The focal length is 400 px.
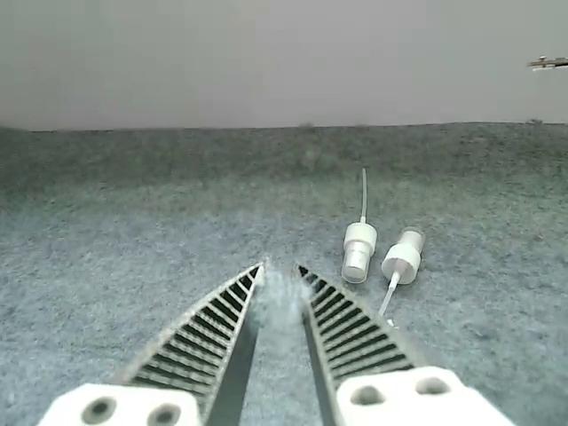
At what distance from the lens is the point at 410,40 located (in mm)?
395

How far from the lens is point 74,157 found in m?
0.438

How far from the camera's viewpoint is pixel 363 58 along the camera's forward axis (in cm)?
41.0

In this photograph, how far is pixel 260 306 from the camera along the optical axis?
0.118 m

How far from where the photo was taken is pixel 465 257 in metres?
0.289

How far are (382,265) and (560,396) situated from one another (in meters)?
0.117

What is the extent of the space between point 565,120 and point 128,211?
45.7cm

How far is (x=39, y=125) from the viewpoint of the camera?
0.501m

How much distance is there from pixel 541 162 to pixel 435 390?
1.222 ft

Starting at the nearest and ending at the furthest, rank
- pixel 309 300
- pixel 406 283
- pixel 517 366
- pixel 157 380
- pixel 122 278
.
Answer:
pixel 157 380 < pixel 309 300 < pixel 517 366 < pixel 406 283 < pixel 122 278

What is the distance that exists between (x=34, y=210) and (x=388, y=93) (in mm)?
367

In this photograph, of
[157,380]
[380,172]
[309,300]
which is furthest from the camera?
[380,172]

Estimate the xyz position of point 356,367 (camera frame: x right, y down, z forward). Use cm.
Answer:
(1.6, 3.4, 8.8)

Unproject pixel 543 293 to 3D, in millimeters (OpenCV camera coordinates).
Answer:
(168, 52, 260)

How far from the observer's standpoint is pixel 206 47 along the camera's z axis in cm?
41.9

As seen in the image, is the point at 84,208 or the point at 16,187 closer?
the point at 84,208

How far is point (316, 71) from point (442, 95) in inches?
5.35

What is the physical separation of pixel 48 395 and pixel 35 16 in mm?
383

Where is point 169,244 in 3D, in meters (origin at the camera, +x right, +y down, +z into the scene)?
(-0.092, 0.025, 0.319)

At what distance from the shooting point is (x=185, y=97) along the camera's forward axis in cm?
45.5

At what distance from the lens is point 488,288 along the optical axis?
0.873 ft

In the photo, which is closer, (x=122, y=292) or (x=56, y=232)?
(x=122, y=292)
